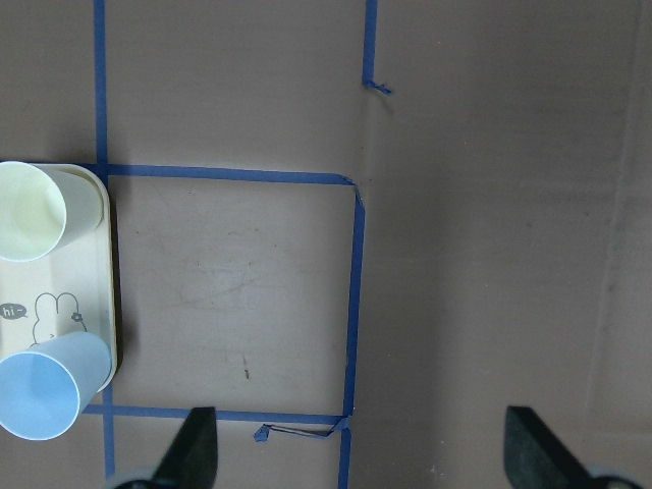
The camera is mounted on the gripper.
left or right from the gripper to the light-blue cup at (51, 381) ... left
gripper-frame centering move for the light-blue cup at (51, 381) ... left by 0.28 metres and down by 0.10 metres
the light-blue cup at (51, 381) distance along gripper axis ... 0.27 metres
